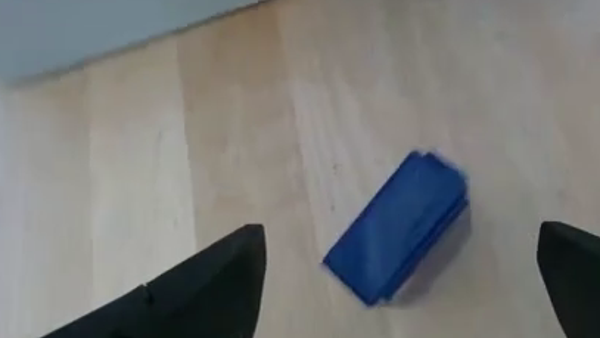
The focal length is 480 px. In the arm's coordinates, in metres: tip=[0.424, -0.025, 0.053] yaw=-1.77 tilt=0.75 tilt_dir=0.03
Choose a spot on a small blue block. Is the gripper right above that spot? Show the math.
Small blue block: at (419, 202)
Going straight down, the gripper lands at: (413, 257)
Offset right in the image ~ 0.002 m
Offset up in the image ~ 0.015 m
Image right, in the arm's axes = (cos(yaw), sin(yaw)) = (cos(-1.77), sin(-1.77)) = (-0.198, -0.980)
Image up, in the arm's axes = (-sin(yaw), cos(yaw)) = (0.980, -0.198)
Move = offset right * image right + offset up * image up = 0.002 * (-0.198, -0.980) + 0.015 * (0.980, -0.198) = (0.014, -0.005) m
New position = tip + move = (0.424, -0.025) + (0.014, -0.005) = (0.438, -0.030) m
Distance to move = sqrt(0.014**2 + (-0.005)**2) = 0.015 m
Lined up (within 0.02 m)? 0.015 < 0.02, so yes
